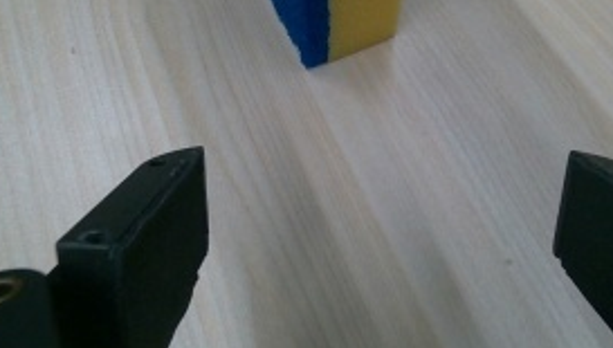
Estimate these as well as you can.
Prompt: How far is the point at (30, 165) from where the picture was taken?
Response: 158 mm.

Prompt: How far is the point at (261, 162) from where the picture was taken?
Response: 153 mm.

Prompt: How far is the point at (495, 326) from where the picture was taken?
Response: 134 mm.

Prompt: How far is the point at (77, 52) from where the picture was taken?
Response: 170 mm.

Prompt: How far is the point at (39, 205) from where the picture was taken?
Response: 154 mm.

